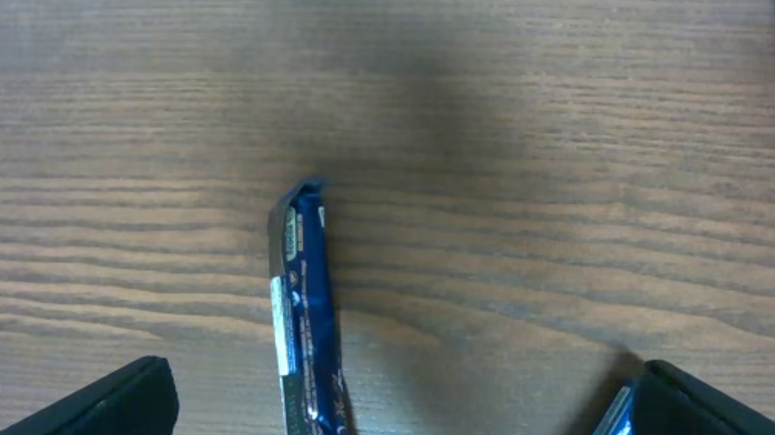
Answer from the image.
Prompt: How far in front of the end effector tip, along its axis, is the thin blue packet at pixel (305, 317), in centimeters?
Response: I'd say 10 centimeters.

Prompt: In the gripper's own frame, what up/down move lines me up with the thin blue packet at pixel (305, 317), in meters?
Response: It's 0.06 meters down.

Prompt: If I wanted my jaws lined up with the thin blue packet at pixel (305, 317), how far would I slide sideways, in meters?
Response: 0.04 meters to the left, roughly.

